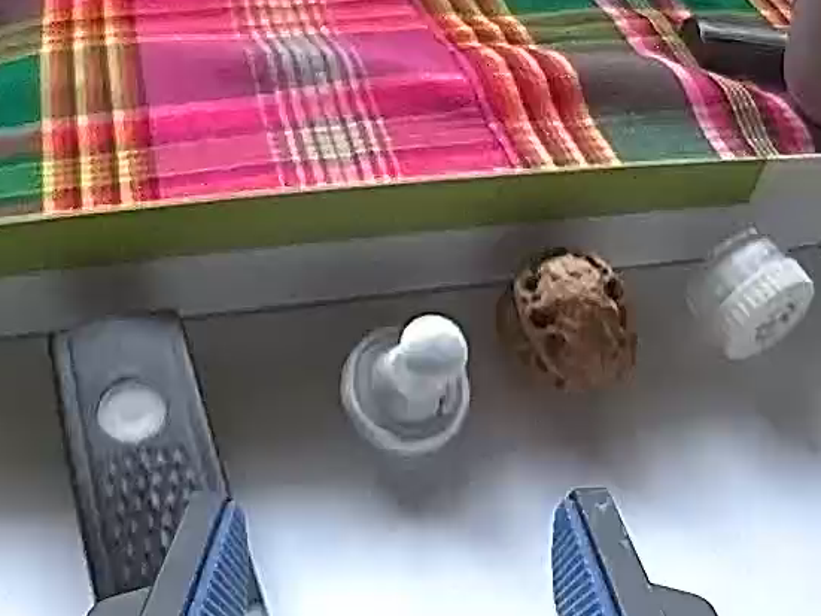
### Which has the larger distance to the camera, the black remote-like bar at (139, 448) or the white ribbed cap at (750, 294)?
white ribbed cap

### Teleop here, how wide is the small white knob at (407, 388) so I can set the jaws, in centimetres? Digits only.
2.5

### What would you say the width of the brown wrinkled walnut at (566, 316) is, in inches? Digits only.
1.2

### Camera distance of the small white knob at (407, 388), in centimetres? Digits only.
17.2

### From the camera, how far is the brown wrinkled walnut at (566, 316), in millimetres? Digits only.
182

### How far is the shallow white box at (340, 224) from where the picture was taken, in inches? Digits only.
7.5

